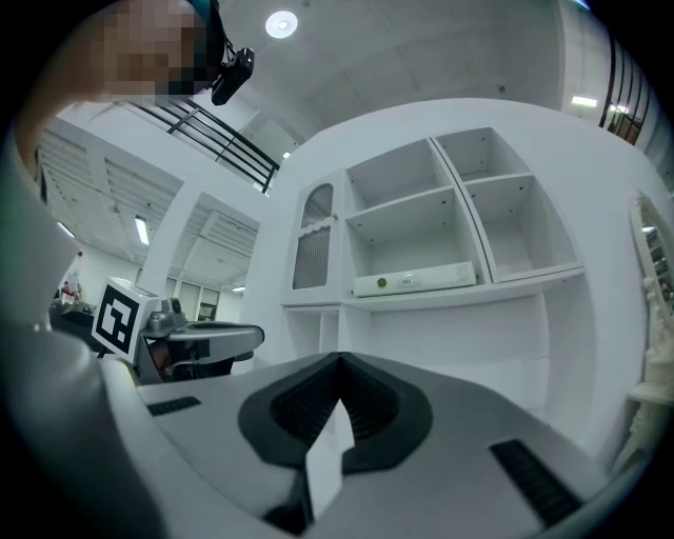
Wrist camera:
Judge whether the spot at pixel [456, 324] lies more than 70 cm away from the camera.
No

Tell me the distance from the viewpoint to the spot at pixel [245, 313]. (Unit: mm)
Approx. 1256 mm

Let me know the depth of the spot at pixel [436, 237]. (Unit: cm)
Approx. 60.5 cm

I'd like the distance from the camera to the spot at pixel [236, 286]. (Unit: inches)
Approx. 204.3 in

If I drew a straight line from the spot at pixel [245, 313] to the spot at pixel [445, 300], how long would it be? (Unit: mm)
Approx. 1442 mm

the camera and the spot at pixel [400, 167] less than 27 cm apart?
No

